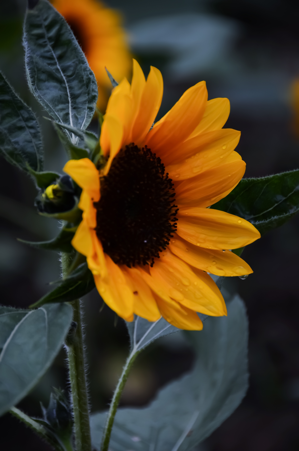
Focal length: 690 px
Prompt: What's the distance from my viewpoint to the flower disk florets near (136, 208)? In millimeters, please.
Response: 361 mm

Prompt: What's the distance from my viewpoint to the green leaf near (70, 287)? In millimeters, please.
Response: 306 mm

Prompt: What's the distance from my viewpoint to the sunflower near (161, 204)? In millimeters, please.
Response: 364 mm

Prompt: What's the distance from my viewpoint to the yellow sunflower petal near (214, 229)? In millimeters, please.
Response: 348 mm

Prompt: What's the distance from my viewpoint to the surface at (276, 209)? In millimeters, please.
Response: 352 mm

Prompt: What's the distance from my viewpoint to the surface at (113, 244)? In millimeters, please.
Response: 343 mm

